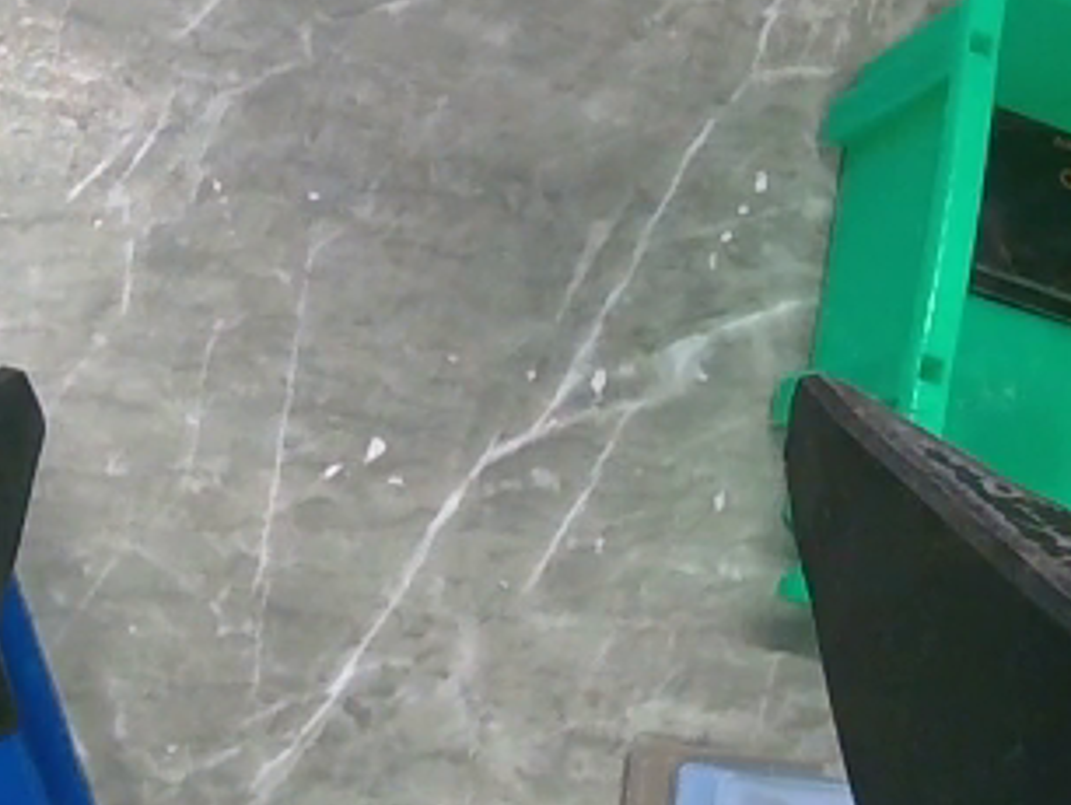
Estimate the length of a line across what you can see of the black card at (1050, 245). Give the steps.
Physical span ≈ 5.9 cm
Edges: (1041, 313), (1066, 136)
Span in the image = √((1066 − 1041)² + (313 − 136)²) = 179 px
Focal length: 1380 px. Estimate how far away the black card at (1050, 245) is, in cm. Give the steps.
Distance = focal length × physical span ÷ span in the image = 1380 × 5.9 ÷ 179 = 45.5 cm
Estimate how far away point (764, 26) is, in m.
0.43
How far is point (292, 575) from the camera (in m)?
0.36
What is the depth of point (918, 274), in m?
0.35
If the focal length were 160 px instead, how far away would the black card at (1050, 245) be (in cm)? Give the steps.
Distance = focal length × physical span ÷ span in the image = 160 × 5.9 ÷ 179 = 5.3 cm
